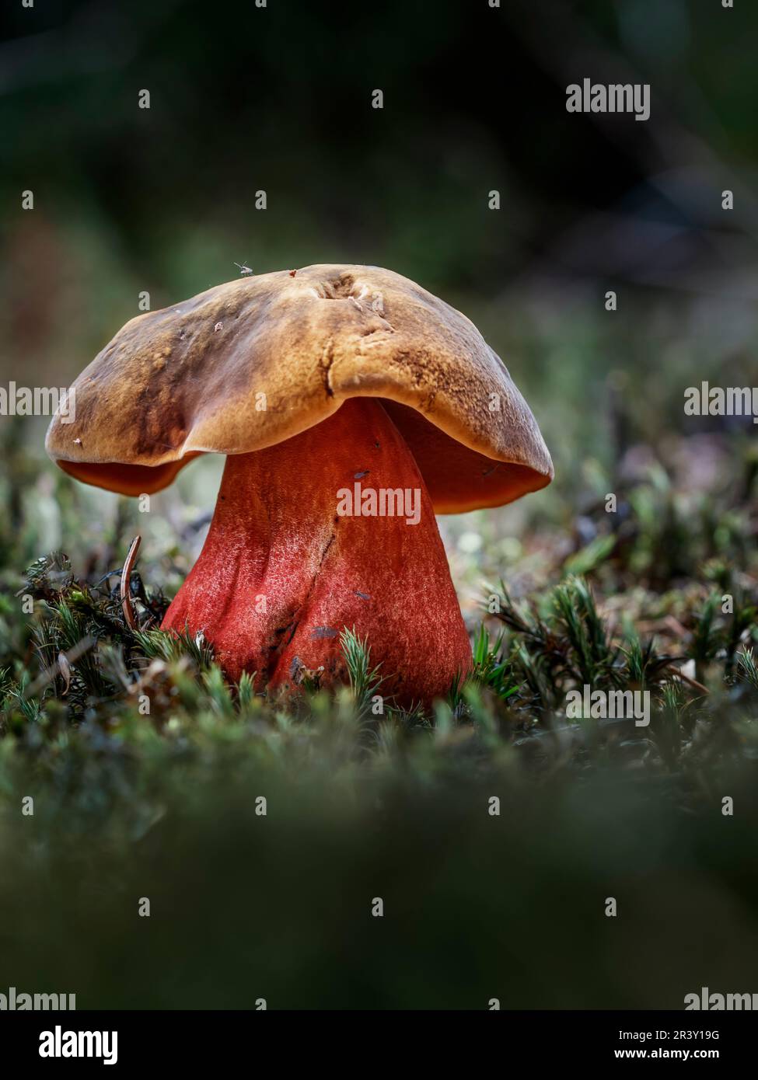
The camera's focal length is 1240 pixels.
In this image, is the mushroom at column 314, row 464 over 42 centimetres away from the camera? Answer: no
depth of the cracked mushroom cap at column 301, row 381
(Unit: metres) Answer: 0.223 metres
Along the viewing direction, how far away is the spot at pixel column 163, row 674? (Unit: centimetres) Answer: 23.2 centimetres
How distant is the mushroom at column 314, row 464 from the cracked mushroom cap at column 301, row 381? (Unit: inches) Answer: 1.5 inches
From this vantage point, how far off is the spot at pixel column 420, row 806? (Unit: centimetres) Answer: 19.0 centimetres
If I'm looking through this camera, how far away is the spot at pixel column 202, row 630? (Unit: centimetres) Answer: 25.7 centimetres
